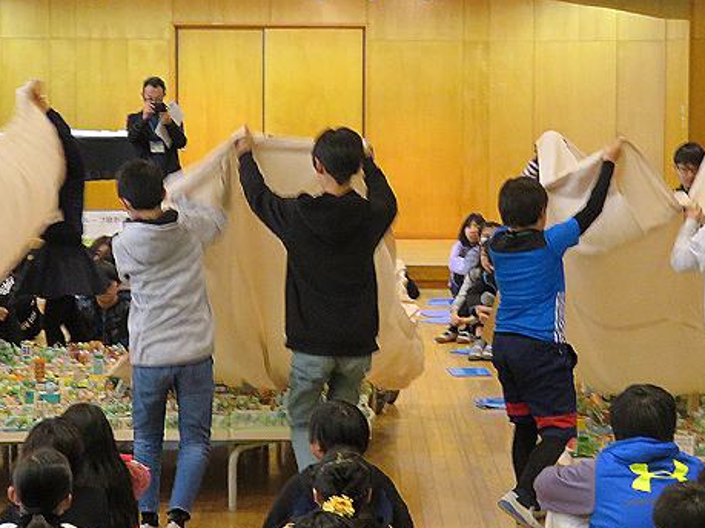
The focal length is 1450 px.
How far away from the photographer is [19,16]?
47.6ft

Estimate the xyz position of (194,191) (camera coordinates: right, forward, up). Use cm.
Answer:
(-64, 589, 30)

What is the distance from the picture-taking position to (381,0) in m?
14.6

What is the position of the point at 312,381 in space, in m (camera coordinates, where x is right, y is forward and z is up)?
(-0.15, 5.51, -0.44)

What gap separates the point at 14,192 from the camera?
625 cm

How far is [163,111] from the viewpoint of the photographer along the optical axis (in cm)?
819

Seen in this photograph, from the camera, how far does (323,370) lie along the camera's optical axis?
5.51 meters

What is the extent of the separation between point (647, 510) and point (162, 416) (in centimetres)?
215

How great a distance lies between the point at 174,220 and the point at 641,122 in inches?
329

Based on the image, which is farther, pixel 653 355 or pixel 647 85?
pixel 647 85

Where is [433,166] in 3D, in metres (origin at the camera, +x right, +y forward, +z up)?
(0.83, 14.71, 0.99)

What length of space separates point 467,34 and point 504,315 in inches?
370

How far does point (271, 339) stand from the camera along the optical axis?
641cm

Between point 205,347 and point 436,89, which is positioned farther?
point 436,89

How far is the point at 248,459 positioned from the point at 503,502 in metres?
1.44

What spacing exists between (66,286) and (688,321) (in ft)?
9.85

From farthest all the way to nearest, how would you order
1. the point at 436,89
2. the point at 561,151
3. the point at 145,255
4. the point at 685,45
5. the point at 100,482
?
the point at 436,89
the point at 685,45
the point at 561,151
the point at 145,255
the point at 100,482

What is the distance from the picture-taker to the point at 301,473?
13.8ft

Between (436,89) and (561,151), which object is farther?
(436,89)

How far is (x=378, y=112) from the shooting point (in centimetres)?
1471

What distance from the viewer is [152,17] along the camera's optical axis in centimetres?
1444

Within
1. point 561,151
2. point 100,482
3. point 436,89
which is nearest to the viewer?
point 100,482

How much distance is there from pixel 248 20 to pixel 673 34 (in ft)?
14.4
